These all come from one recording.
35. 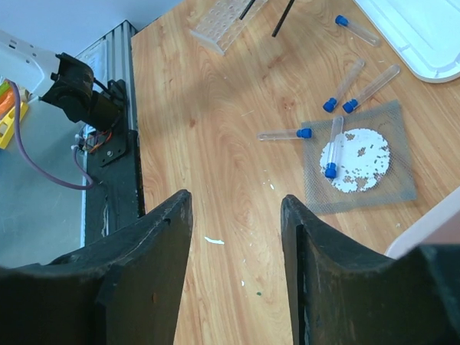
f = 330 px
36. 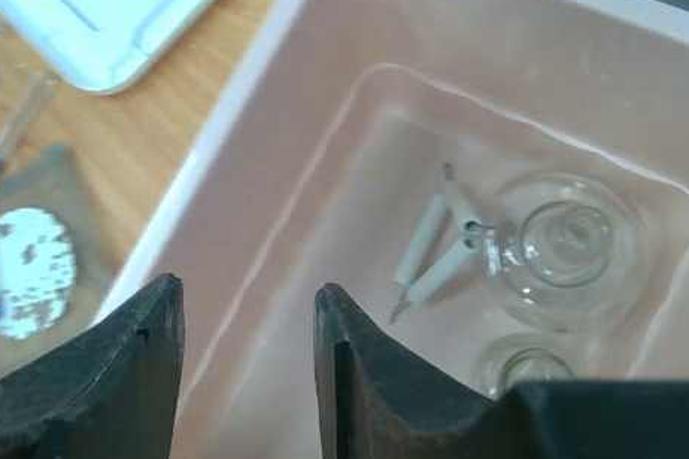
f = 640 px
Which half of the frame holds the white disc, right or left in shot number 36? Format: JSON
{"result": "left"}
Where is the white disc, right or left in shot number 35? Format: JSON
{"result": "right"}
